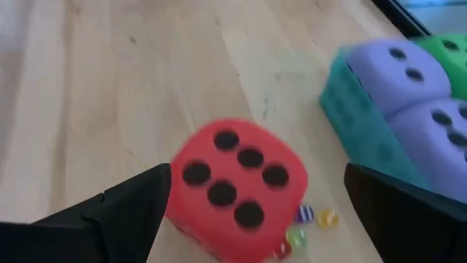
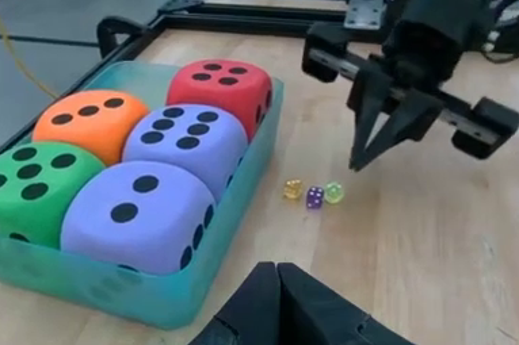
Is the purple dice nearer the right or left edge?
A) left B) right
A) left
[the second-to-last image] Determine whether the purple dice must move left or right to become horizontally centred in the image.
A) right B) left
B) left
